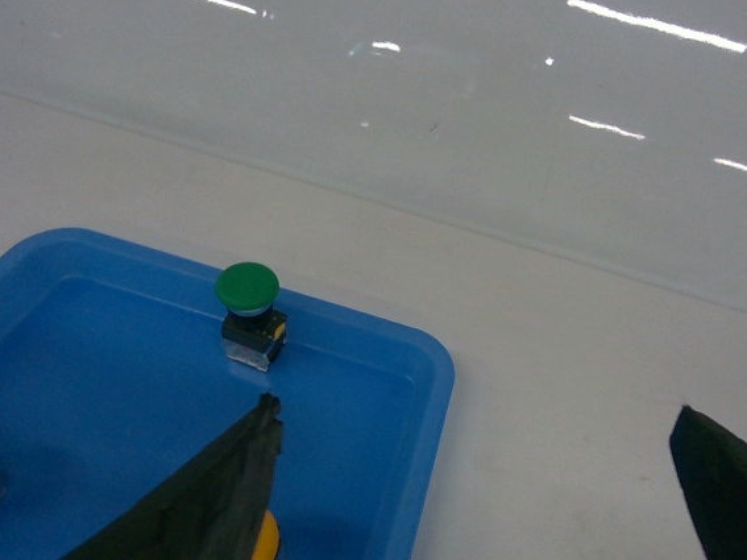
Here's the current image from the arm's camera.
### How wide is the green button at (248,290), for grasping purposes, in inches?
1.5 in

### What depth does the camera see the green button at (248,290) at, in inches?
12.5 in

